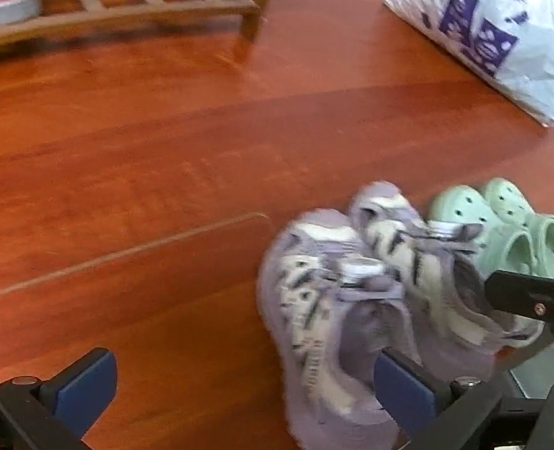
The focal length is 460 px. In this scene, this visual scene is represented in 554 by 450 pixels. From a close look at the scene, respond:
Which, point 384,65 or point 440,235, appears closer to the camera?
point 440,235

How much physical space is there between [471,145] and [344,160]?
8.33 inches

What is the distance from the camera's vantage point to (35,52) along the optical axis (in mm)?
426

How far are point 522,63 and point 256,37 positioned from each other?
0.41 m

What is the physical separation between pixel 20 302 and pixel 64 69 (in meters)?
0.26

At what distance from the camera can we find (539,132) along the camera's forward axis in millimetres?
660

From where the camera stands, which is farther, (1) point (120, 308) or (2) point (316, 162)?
(2) point (316, 162)

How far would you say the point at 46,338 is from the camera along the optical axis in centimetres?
26.5

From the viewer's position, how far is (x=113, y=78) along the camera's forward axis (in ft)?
1.42

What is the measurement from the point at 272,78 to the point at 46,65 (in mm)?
247

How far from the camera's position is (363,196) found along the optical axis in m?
0.38

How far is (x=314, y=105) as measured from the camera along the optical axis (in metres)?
0.50

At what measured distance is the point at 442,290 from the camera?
12.18 inches

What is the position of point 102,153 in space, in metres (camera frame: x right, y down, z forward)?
(-0.147, -0.062, 0.369)

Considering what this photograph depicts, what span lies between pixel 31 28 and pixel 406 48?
537 millimetres

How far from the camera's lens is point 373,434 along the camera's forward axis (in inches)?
9.85

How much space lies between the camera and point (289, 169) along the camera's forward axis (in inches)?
16.65

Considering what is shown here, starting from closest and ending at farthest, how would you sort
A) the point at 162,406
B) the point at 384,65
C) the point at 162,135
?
1. the point at 162,406
2. the point at 162,135
3. the point at 384,65

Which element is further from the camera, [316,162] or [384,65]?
[384,65]

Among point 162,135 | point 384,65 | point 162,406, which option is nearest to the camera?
point 162,406

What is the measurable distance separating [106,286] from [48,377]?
3.00 inches

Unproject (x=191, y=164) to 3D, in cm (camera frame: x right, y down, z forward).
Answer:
(-7.3, -5.2, 39.0)

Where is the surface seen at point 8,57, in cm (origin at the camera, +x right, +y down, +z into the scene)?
(-28.3, -18.4, 41.2)
